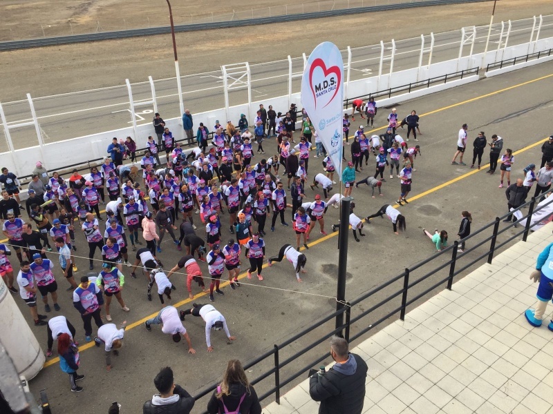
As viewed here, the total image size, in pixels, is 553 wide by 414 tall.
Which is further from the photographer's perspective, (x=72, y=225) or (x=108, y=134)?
(x=108, y=134)

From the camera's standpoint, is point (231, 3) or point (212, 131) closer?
point (212, 131)

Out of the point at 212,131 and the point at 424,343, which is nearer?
the point at 424,343

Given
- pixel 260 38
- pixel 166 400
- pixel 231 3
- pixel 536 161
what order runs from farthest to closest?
1. pixel 231 3
2. pixel 260 38
3. pixel 536 161
4. pixel 166 400

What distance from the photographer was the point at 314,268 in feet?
40.8

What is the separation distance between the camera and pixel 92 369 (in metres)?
9.30

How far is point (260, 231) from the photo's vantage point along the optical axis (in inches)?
551

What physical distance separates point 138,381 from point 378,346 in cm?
471

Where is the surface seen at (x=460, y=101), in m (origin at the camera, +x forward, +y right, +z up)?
(26.92, 10.55, 6.06)

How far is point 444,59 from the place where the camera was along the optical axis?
36.7 meters

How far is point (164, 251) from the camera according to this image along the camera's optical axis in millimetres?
13492

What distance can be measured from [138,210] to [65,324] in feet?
15.1

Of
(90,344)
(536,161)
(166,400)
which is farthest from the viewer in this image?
(536,161)

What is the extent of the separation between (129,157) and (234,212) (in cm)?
697

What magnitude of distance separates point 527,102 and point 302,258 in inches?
835

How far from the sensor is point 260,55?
131ft

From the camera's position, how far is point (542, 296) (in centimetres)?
723

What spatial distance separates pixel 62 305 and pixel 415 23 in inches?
2072

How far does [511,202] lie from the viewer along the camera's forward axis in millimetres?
14055

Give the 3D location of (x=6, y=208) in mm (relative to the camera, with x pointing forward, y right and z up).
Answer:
(13656, -7870, -30)

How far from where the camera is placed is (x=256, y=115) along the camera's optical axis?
2339cm

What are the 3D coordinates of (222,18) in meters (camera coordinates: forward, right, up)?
(53.75, -6.15, 21.62)

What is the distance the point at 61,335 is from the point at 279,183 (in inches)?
291
